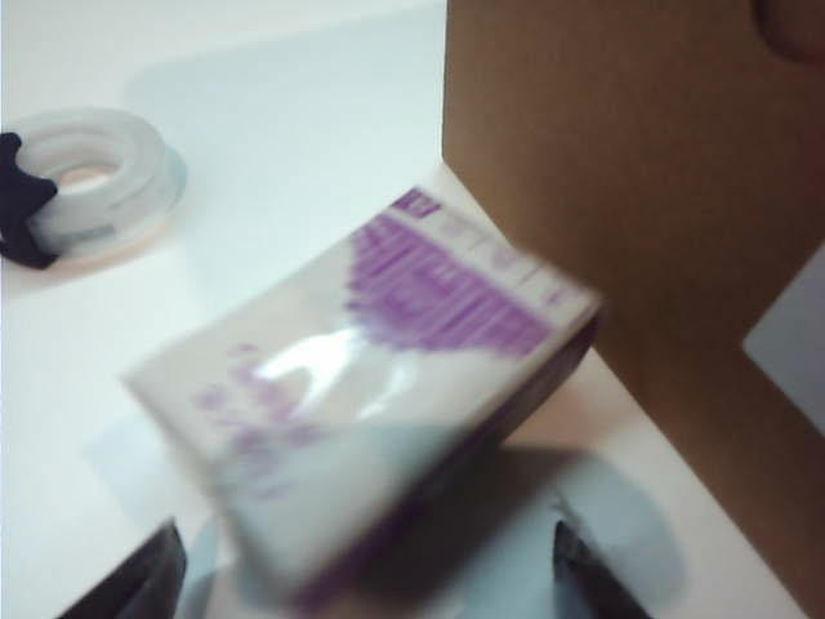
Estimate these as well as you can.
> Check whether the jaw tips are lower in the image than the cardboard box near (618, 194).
Yes.
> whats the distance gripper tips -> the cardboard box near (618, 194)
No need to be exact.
Close to 0.08 metres.
